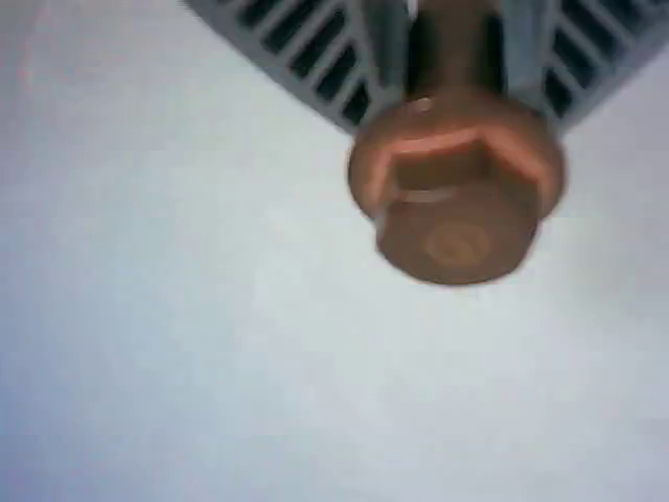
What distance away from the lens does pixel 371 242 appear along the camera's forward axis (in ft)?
0.612

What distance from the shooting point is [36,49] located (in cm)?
14.6

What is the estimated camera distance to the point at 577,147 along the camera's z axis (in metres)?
0.178

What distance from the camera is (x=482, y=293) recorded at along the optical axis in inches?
7.95

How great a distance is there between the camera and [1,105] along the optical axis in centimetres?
15.2

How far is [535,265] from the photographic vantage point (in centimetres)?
19.9

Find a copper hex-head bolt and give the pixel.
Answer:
(456, 194)
